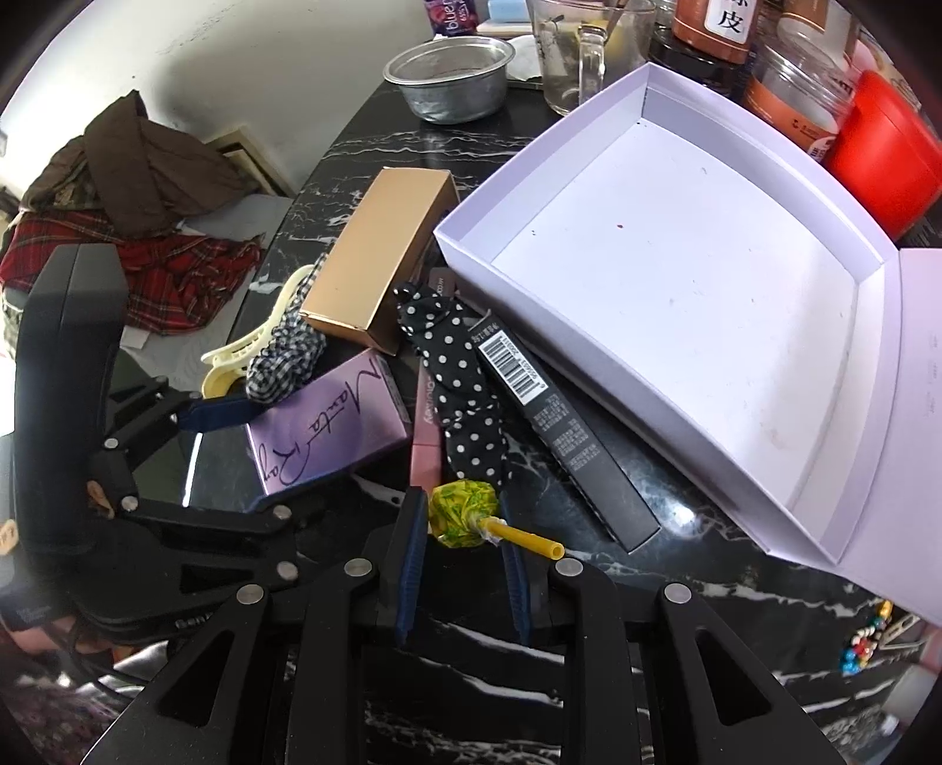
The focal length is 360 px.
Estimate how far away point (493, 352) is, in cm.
15.1
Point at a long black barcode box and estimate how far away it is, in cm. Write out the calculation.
Location: (564, 431)
Edges: (546, 443), (580, 417)
Size in pixels = sqrt((580 - 546)^2 + (443 - 417)^2) = 43 px
Actual size ≈ 1.7 cm
Depth = focal length * actual size / size in pixels = 360 * 1.7 / 43 = 14.2 cm
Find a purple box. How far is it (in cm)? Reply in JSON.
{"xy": [348, 415], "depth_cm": 16.8}
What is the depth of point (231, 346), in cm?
19.1
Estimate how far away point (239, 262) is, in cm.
59.2
